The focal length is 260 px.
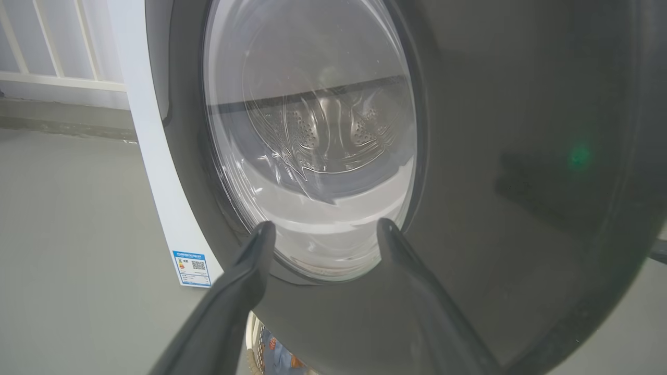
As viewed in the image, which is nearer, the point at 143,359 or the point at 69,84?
the point at 143,359

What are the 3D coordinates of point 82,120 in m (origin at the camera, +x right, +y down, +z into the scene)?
(-1.124, -0.274, 1.115)

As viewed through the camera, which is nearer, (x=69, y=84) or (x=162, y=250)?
(x=162, y=250)

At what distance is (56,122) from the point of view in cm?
108.0

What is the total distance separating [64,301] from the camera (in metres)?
0.524

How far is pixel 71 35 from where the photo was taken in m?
0.976

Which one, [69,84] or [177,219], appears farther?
[69,84]

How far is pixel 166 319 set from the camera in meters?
0.528

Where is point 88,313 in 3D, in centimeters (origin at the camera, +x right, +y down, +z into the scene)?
(-50.7, 27.5, 51.1)

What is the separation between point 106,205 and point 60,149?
21.08 inches

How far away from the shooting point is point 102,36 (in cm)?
98.2

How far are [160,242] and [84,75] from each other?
0.945m

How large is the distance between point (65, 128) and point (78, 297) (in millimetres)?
961

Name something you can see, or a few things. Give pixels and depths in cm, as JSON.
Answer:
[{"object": "white railing", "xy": [52, 52], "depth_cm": 100.7}]

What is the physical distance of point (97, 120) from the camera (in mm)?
1137

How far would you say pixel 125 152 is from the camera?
1077mm

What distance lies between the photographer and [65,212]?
0.742m

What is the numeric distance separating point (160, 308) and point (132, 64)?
0.489m
